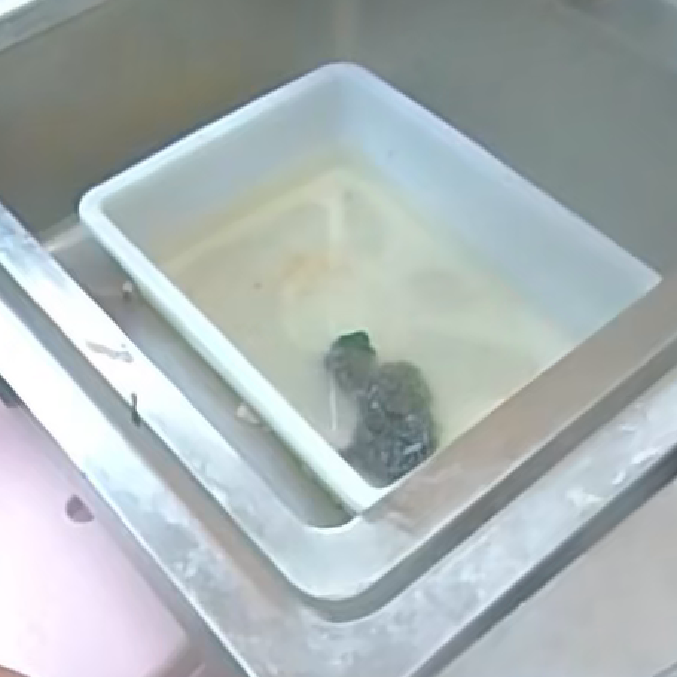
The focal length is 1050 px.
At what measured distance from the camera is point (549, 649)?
0.47 meters

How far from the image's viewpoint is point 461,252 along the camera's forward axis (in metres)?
0.85

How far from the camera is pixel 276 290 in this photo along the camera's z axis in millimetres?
844

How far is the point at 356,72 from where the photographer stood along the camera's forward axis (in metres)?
0.90

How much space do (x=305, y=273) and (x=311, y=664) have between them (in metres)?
0.44

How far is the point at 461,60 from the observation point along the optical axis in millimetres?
895

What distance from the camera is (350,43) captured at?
939 millimetres

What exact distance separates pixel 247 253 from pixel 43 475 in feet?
0.80

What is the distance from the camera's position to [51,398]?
1.785 feet

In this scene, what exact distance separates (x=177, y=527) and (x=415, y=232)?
43.5 cm

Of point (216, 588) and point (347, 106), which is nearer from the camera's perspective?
point (216, 588)

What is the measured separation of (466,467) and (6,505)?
1.479 feet

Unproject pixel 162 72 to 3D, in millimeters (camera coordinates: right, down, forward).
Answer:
(-152, -231, 906)

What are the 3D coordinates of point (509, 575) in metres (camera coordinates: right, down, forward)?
(0.077, 0.108, 0.485)

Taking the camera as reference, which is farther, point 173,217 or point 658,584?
point 173,217

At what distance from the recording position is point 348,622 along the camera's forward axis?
1.556 feet

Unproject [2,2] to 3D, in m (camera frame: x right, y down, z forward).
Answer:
(-0.251, -0.251, 0.773)

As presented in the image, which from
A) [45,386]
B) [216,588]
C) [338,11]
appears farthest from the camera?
[338,11]

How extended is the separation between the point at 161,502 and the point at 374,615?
0.12 metres

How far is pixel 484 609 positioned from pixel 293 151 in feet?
1.71

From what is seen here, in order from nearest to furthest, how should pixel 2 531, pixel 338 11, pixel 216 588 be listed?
pixel 216 588 < pixel 2 531 < pixel 338 11

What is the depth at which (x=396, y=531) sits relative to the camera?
51.0 cm
